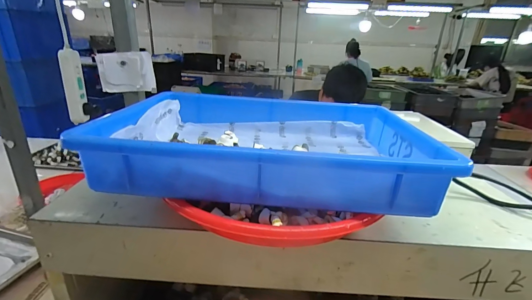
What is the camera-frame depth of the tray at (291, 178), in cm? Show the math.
Opposite edges: (60, 136), (473, 167)
True size across the view ≈ 53.7 cm
Size in pixels = √((473 - 60)² + (167 - 136)²) = 414 px
Focal length ≈ 270 px
Depth = focal length · true size / size in pixels = 270 · 53.7 / 414 = 35.0 cm
